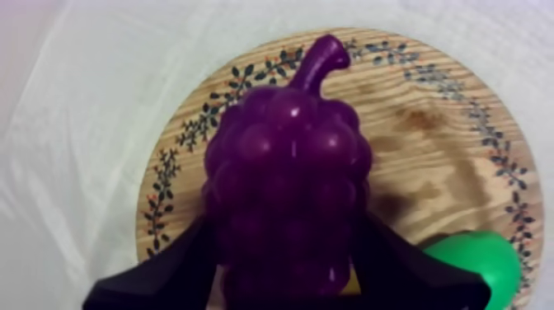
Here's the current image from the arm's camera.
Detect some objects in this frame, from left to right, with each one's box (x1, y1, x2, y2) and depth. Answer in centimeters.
round wooden board: [137, 28, 543, 308]; 20.6 cm
green plastic object: [424, 231, 522, 310]; 14.8 cm

